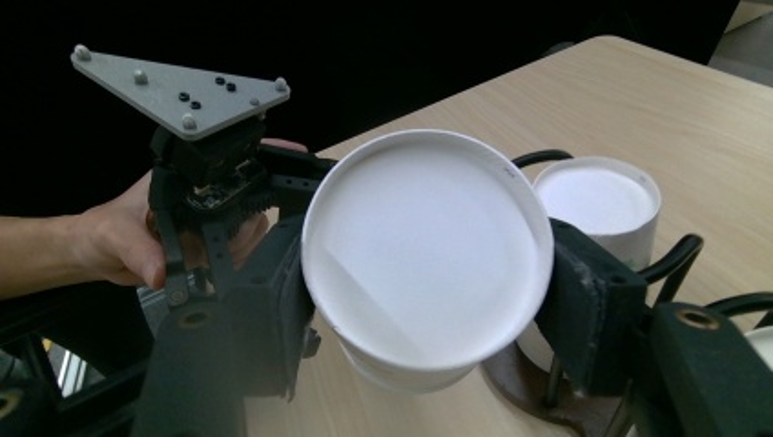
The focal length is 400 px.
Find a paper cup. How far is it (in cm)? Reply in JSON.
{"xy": [427, 235], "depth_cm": 8.6}
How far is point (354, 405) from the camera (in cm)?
27.4
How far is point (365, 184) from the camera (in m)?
0.088
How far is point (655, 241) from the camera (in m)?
0.306
